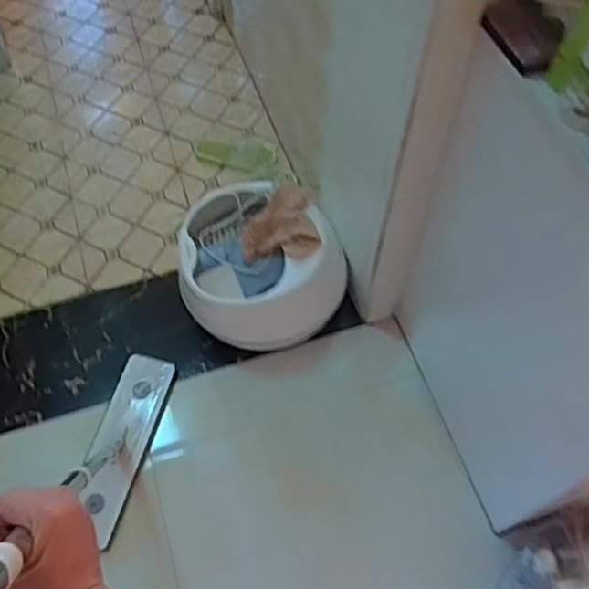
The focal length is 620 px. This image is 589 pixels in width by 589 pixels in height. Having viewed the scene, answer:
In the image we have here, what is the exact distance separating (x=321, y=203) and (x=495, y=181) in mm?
411

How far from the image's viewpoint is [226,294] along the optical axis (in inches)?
50.49

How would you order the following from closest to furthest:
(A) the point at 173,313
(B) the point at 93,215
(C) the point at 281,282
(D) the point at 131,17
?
1. (C) the point at 281,282
2. (A) the point at 173,313
3. (B) the point at 93,215
4. (D) the point at 131,17

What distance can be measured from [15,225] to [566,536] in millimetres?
1409

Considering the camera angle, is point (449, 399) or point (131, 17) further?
point (131, 17)

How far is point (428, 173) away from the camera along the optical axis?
104.1 cm

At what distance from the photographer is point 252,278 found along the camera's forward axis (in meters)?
1.292

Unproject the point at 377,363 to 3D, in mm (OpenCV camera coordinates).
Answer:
(189, 157, 1449)

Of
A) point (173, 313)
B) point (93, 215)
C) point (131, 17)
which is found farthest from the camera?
point (131, 17)

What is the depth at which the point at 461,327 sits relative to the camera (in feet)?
4.484

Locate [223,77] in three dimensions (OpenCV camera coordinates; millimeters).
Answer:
(-222, -678, 1905)

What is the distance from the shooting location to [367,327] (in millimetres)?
1469

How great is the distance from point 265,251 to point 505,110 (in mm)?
538

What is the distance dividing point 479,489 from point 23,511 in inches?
41.20

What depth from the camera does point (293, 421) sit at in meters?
1.439

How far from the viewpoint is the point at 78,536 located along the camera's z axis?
1.490ft

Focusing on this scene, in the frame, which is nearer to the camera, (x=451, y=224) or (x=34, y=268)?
(x=451, y=224)

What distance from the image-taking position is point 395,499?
4.493 ft

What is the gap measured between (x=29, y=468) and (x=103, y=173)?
0.804 metres

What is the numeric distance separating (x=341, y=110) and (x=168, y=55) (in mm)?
946

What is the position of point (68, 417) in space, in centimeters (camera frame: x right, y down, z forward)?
(-48.3, 26.2, 132.8)

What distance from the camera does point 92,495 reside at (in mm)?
1238

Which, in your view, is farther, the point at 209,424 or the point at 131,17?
the point at 131,17
